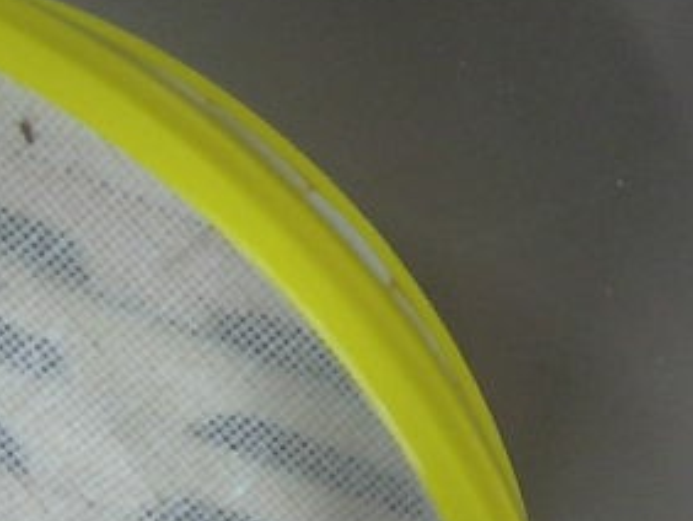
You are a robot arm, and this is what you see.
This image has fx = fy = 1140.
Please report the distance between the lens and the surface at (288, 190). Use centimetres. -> 12.3 cm
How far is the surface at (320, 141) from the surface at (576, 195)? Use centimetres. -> 5.7 cm
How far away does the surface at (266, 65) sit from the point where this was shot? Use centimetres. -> 25.1 cm
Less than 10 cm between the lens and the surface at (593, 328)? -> No
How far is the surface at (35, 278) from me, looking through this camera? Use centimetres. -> 15.6 cm
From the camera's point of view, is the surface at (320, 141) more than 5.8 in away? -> Yes
